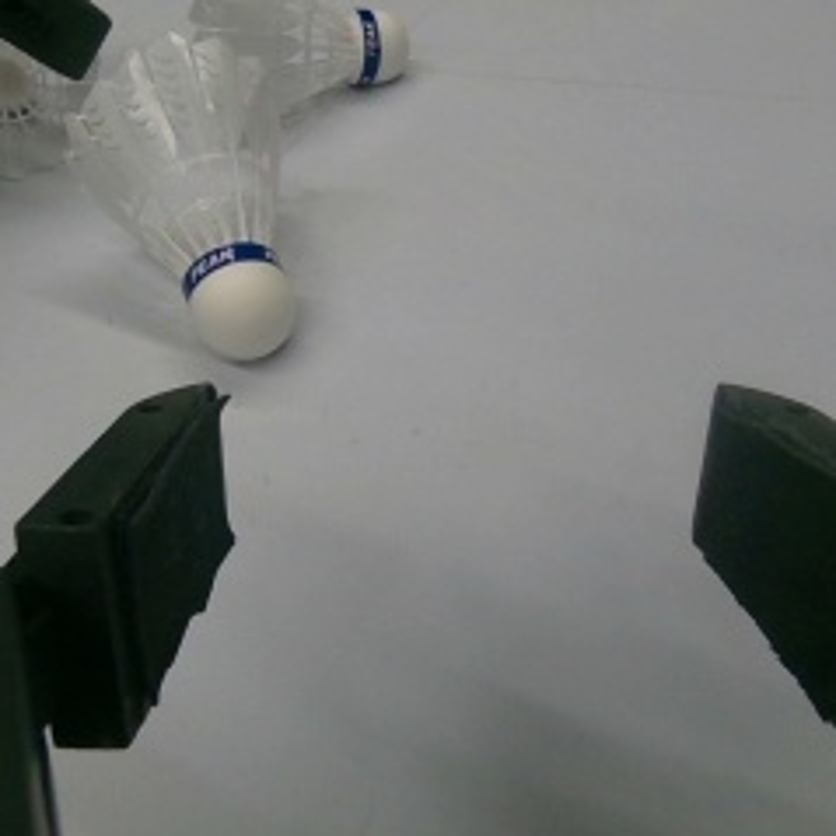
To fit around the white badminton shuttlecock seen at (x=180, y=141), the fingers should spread 0.04 metres.
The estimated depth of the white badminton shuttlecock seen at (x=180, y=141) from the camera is 0.19 metres.
